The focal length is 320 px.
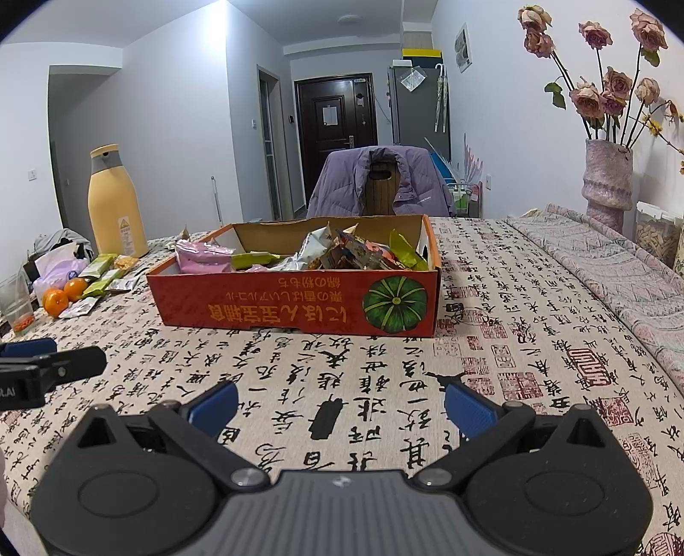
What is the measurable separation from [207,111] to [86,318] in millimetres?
2761

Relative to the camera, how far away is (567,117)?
2.369ft

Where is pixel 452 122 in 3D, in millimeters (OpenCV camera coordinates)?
(1012, -1722, 2457)

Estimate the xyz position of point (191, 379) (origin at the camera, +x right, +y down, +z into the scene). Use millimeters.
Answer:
(-140, 65, 266)

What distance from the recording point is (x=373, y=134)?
4204 millimetres

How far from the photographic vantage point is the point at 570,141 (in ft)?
2.465

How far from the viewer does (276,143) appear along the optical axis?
11.937 ft

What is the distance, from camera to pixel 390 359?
10.84 inches

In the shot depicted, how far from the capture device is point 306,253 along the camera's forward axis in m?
0.339

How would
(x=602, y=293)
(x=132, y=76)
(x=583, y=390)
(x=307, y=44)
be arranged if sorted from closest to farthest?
(x=583, y=390) < (x=602, y=293) < (x=132, y=76) < (x=307, y=44)

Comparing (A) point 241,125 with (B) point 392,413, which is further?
(A) point 241,125

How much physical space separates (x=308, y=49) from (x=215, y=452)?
5025 mm

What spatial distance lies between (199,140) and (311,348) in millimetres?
2987

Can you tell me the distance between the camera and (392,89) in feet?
8.184

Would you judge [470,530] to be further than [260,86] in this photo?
No

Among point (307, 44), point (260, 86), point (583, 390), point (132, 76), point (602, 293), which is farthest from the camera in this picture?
point (307, 44)

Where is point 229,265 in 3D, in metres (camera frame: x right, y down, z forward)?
(-0.115, -0.044, 0.307)

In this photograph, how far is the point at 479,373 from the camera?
0.805 ft

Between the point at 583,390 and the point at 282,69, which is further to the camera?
the point at 282,69

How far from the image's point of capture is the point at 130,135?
2406 millimetres

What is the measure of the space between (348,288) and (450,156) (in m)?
3.004

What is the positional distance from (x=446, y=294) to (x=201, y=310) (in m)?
0.289

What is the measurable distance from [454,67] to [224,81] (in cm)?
200.7
